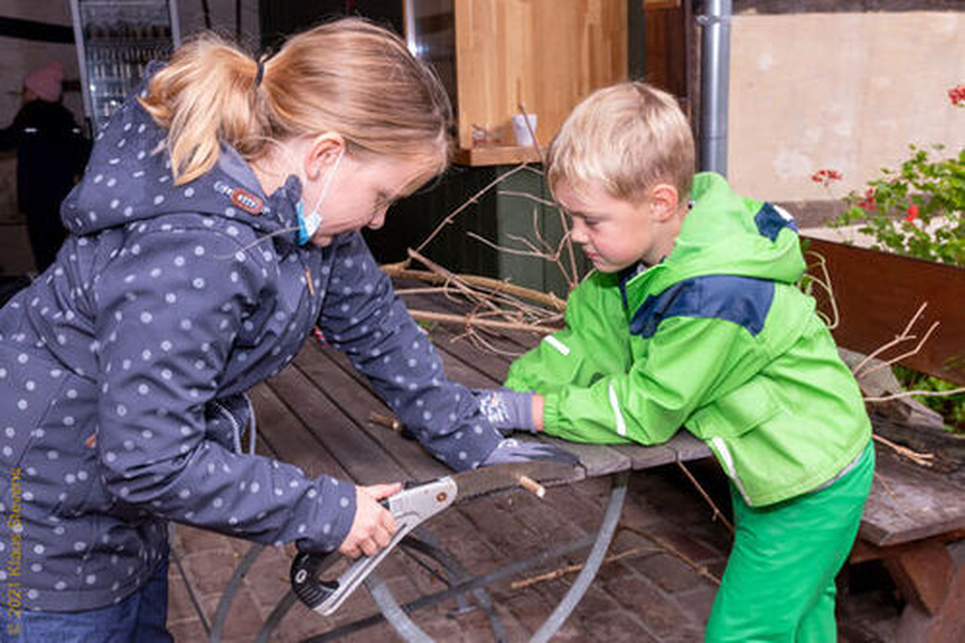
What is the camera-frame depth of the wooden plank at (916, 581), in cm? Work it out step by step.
Opposite edges: (890, 551), (951, 587)
Physical span parallel to the image plane: about 17.2 cm
Span in pixels = sqrt((951 - 890)^2 + (587 - 551)^2) = 71 px
Focal length: about 990 px
Depth = focal length * physical span / span in pixels = 990 * 17.2 / 71 = 239.8 cm
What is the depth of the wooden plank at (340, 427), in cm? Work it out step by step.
Opposite edges: (281, 374), (385, 482)
Physical span parallel to the image plane: about 32.0 cm
Span in pixels = sqrt((385 - 281)^2 + (482 - 374)^2) = 150 px
Depth = focal length * physical span / span in pixels = 990 * 32.0 / 150 = 211.2 cm
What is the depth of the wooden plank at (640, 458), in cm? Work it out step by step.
Opposite edges: (617, 452), (674, 452)
Physical span parallel to the image plane: about 10.6 cm
Span in pixels = 674 - 617 = 57 px
Depth = focal length * physical span / span in pixels = 990 * 10.6 / 57 = 184.1 cm
